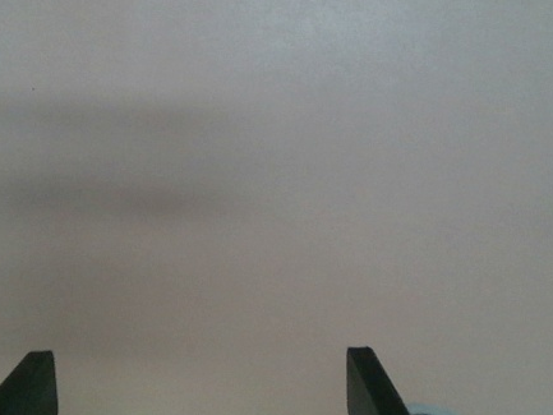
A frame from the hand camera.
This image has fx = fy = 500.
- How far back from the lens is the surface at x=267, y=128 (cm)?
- approx. 57.9 centimeters
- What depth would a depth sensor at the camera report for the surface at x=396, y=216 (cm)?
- approx. 62.2 centimeters
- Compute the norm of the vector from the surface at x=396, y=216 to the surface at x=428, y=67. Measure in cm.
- approx. 18.1 centimeters
